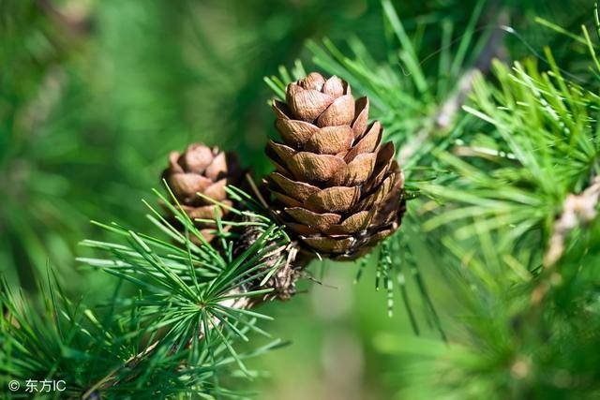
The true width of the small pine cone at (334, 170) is 2.2 cm.
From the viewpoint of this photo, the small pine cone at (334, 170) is 14.8 cm away.
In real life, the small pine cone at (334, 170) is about 3.1 cm long.
